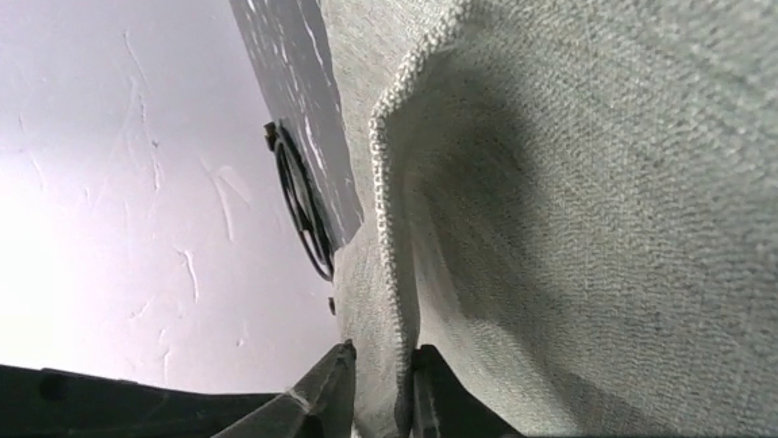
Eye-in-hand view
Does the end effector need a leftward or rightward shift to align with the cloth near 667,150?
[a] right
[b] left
a

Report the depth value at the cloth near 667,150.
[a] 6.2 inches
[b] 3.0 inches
b

